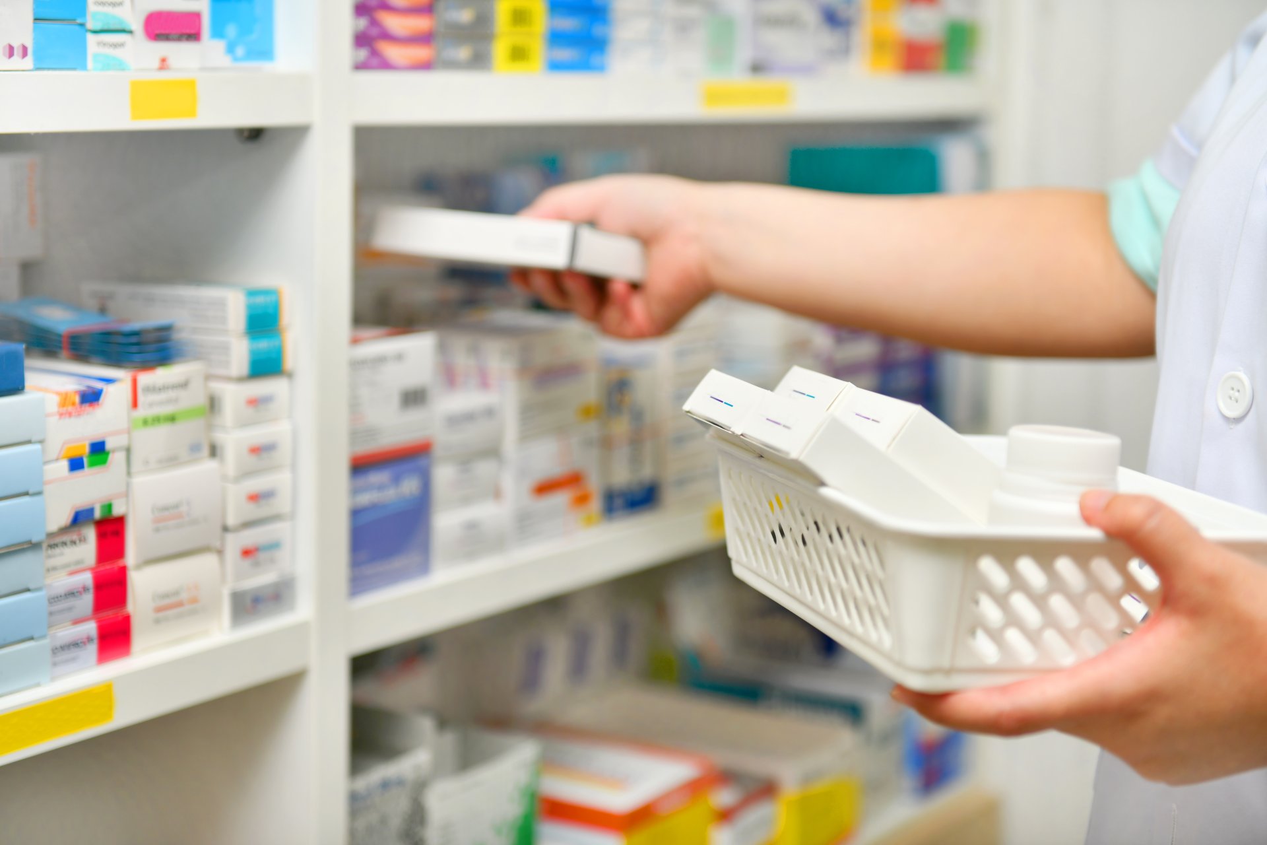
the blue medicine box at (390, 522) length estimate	0.10 meters
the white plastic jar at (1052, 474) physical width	0.06 meters
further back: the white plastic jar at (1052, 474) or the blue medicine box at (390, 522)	the blue medicine box
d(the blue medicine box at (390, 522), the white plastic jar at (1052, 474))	0.61 meters
